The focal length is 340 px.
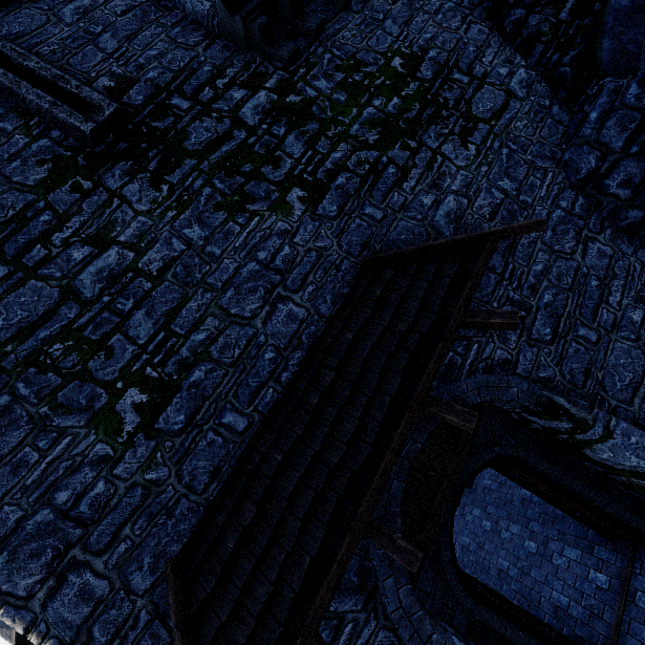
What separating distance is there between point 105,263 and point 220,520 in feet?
11.3

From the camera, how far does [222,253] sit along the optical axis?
457cm

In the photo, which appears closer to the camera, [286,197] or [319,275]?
[319,275]

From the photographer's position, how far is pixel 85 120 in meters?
4.80

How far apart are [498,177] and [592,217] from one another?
163 cm

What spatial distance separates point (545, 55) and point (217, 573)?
9.76 m

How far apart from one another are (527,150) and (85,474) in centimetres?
791

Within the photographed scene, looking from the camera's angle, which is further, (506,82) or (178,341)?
(506,82)

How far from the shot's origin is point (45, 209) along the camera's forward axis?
448 centimetres

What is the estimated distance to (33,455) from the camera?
11.9 ft

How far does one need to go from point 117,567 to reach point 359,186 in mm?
5579

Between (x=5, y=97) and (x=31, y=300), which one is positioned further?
(x=5, y=97)

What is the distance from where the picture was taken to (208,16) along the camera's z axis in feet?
18.7

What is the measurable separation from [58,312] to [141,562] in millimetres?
3012

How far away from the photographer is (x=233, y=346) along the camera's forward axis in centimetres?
421

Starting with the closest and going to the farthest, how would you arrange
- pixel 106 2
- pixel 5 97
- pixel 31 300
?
pixel 31 300 → pixel 5 97 → pixel 106 2

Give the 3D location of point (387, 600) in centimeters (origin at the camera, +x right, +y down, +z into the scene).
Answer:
(67, 287, 350)

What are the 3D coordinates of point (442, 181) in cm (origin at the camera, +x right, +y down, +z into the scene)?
(191, -225, 536)

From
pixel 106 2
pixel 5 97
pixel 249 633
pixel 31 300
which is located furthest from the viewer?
pixel 106 2

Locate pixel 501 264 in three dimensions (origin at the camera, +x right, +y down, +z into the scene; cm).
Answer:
(267, -86, 502)

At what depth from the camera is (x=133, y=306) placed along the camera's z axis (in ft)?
13.8

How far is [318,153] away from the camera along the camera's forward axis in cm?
526

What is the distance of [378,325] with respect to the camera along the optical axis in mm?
4108
